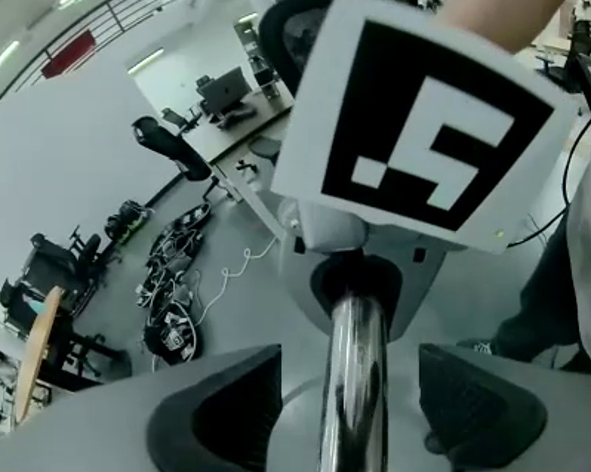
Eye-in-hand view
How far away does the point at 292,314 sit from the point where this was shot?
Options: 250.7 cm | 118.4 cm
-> 118.4 cm
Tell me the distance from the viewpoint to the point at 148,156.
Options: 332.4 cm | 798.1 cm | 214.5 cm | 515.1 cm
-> 332.4 cm
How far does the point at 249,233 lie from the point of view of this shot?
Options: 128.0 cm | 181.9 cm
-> 181.9 cm
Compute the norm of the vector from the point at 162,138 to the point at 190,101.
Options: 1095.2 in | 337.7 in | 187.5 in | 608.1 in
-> 187.5 in
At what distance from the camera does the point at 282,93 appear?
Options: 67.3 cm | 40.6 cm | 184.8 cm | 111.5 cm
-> 111.5 cm
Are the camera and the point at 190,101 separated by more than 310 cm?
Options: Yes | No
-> Yes
